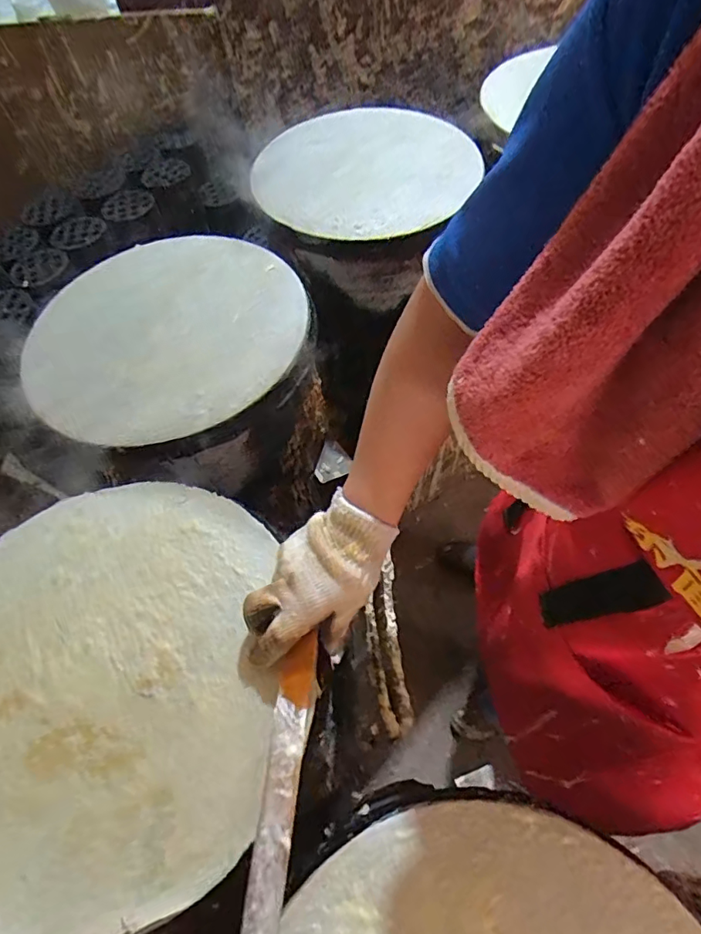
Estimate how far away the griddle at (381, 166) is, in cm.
83.1
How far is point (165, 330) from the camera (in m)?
0.66
